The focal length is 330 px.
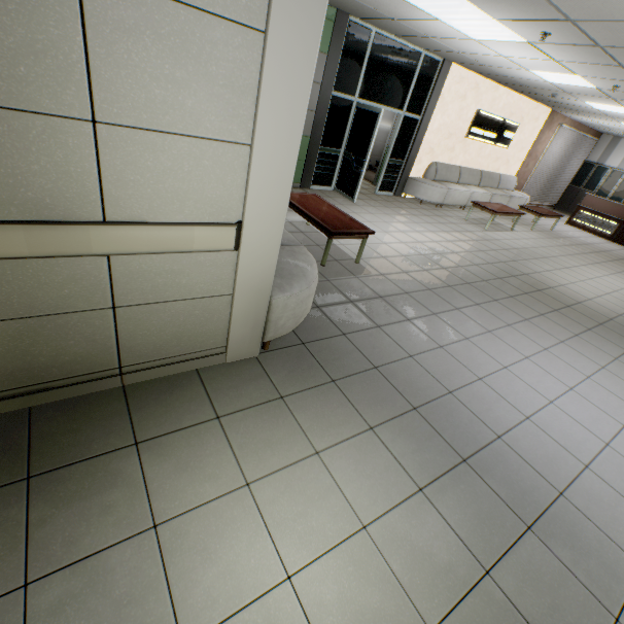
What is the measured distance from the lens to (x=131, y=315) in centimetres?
200

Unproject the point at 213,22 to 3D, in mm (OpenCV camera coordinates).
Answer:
(-427, -1256, 1419)

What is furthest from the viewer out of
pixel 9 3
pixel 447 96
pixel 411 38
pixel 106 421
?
pixel 447 96

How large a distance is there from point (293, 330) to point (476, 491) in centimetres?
193

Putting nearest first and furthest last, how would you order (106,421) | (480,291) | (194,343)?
(106,421), (194,343), (480,291)

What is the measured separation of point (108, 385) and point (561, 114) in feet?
52.4

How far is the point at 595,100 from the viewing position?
26.1 feet

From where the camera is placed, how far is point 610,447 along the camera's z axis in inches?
116

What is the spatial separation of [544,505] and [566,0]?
4.80 meters

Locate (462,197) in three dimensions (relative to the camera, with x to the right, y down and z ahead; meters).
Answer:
(4.55, -3.47, 10.04)

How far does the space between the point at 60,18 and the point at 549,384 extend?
4531 millimetres

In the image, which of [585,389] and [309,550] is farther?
[585,389]

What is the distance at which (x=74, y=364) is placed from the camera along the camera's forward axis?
199cm

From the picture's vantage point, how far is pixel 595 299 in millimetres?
6250

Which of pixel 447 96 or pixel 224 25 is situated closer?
pixel 224 25

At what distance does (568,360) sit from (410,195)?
6.85 m

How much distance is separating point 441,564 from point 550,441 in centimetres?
167

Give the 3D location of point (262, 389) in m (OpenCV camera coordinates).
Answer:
(-0.39, 0.60, 2.52)

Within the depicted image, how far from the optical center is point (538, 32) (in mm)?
4573

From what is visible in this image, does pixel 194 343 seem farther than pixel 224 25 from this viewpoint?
Yes

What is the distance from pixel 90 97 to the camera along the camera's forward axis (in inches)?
52.9

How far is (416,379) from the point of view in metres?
3.07

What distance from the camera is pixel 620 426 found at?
10.6ft
